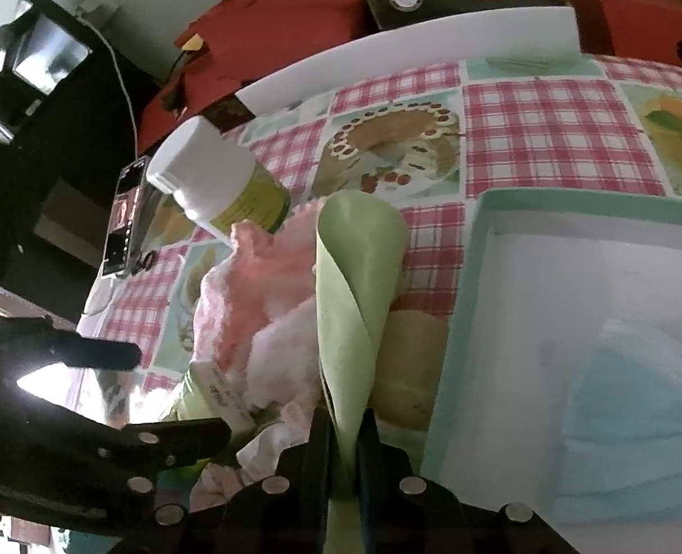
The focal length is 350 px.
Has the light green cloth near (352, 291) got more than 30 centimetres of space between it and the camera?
no
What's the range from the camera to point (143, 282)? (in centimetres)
~32.7 centimetres
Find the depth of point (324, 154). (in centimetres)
~26.9 centimetres
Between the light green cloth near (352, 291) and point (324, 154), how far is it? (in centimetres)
~17.8 centimetres
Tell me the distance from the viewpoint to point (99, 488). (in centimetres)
~6.8 centimetres
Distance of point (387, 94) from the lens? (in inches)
~10.5 inches
